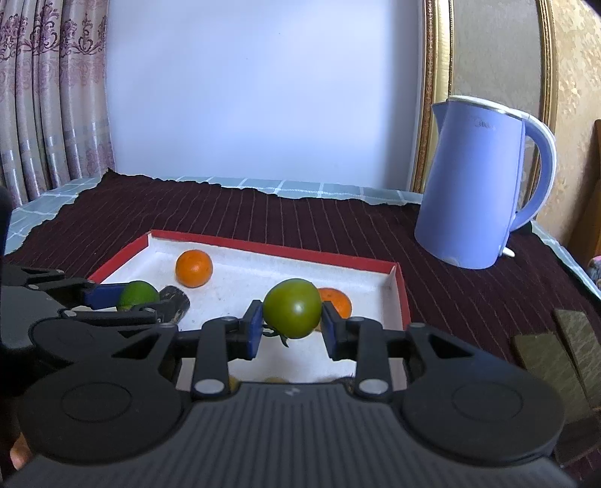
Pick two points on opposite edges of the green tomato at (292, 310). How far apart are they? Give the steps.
Real size ≈ 3.1 cm
Edge pixels: (292, 278), (292, 339)
Size in pixels = 339 - 278 = 61 px
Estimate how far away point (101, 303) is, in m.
0.169
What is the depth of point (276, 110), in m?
0.799
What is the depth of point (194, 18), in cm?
69.2
